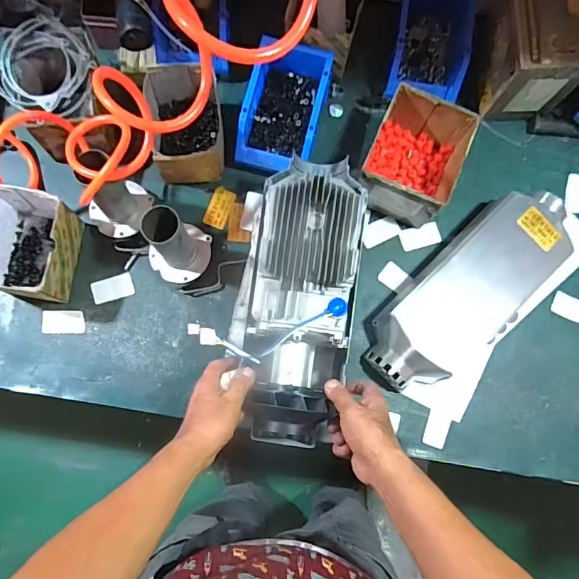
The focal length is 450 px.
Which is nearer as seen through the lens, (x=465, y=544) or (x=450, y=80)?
(x=465, y=544)

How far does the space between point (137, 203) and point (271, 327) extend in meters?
0.328

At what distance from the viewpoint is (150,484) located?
1.336ft

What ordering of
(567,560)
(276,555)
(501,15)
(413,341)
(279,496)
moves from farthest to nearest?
(567,560) > (279,496) > (501,15) > (413,341) > (276,555)

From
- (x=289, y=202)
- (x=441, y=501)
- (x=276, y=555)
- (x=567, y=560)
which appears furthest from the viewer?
(x=567, y=560)

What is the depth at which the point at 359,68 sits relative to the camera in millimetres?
807

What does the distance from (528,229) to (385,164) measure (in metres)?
0.236

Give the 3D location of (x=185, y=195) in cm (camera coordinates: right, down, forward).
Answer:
(-17.4, -15.0, 75.6)

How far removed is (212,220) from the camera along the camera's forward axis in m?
0.748

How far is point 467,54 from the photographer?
0.742 m

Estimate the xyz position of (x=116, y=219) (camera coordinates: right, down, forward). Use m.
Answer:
(-0.260, -0.100, 0.677)

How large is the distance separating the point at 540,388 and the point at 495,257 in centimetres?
23.1

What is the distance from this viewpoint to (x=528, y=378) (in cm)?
72.3

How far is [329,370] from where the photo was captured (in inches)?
24.81

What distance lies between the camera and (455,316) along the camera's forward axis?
0.693m

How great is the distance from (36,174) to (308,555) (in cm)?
70.1

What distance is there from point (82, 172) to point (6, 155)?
0.249m

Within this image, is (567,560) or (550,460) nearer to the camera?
(550,460)

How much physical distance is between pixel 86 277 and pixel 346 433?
480 millimetres

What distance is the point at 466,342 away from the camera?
2.302ft

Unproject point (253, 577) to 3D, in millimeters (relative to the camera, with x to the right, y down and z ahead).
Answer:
(-28, 227, 325)

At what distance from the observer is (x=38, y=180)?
73.8cm
